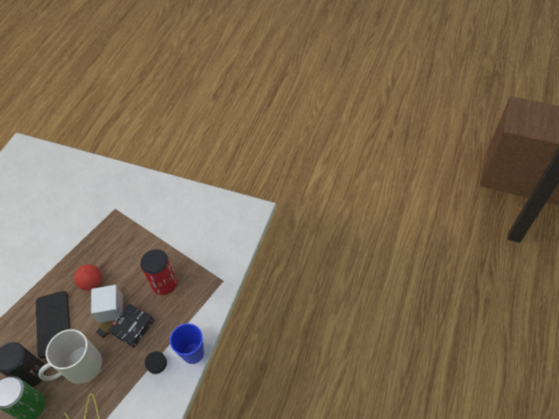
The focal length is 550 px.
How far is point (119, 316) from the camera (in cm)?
130.1
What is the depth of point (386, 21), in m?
2.948
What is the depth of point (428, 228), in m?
2.211
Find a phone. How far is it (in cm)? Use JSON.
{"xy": [51, 319], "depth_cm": 132.5}
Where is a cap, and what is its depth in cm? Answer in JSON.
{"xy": [155, 362], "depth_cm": 124.4}
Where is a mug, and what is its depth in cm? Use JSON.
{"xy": [70, 353], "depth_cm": 127.7}
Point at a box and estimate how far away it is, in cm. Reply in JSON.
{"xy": [131, 326], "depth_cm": 128.6}
